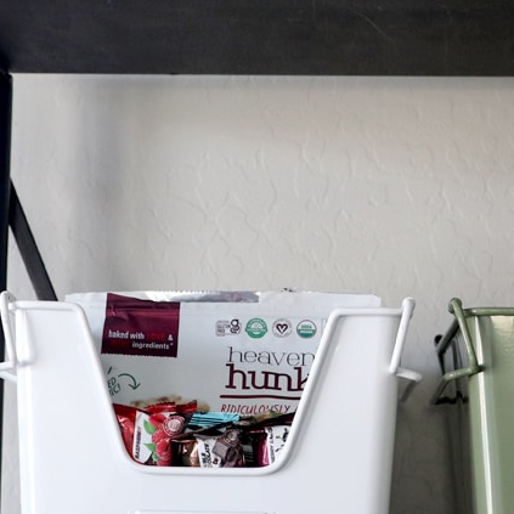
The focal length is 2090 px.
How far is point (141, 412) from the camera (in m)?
1.416
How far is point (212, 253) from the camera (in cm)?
169.1
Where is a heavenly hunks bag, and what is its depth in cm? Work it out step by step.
Location: (213, 345)
Edges: (96, 343), (379, 301)
Size in pixels = √((379 - 96)² + (343 - 301)²) = 286 px
Physical size ≈ 20.1 cm
Depth = focal length · physical size / size in pixels = 2090 · 20.1 / 286 = 146.9 cm
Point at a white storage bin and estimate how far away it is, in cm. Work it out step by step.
Location: (204, 512)
Edges: (21, 483), (388, 497)
Size in pixels = √((388 - 21)² + (497 - 483)²) = 367 px
Physical size ≈ 24.6 cm
Depth = focal length · physical size / size in pixels = 2090 · 24.6 / 367 = 140.1 cm
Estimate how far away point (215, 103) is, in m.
1.715
